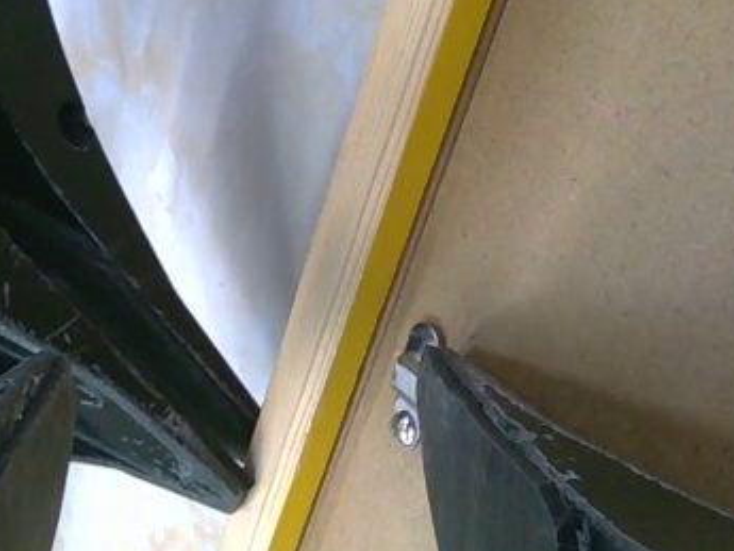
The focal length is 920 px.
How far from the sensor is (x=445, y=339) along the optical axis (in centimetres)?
15.5

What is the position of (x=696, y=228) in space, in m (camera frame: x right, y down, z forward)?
(0.042, -0.006, 0.123)

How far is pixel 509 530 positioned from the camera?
0.332 ft

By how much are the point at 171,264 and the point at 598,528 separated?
0.19m

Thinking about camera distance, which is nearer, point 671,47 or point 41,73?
point 671,47

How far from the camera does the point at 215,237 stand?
9.11 inches

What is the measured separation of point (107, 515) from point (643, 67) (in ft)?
0.80

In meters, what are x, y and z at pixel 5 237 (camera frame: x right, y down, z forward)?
(-0.063, -0.007, 0.154)

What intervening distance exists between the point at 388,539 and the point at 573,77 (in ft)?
0.29

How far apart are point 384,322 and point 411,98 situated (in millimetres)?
42

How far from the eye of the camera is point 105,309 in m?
0.17

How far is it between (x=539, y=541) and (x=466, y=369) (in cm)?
4.6

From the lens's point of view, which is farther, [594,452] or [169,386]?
[169,386]

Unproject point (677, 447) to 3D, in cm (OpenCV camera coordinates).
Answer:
(4.0, 2.2, 12.5)

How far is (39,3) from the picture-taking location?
15.5 centimetres

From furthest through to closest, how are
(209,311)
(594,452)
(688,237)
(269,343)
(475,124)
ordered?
(209,311), (269,343), (475,124), (688,237), (594,452)

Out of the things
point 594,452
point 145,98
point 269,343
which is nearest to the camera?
point 594,452

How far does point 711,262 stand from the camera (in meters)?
0.12

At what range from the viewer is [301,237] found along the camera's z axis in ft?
0.66

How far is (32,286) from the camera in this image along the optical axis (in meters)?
0.16

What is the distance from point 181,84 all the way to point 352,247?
4.22 inches

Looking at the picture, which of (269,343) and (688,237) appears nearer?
(688,237)

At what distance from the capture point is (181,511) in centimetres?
25.7
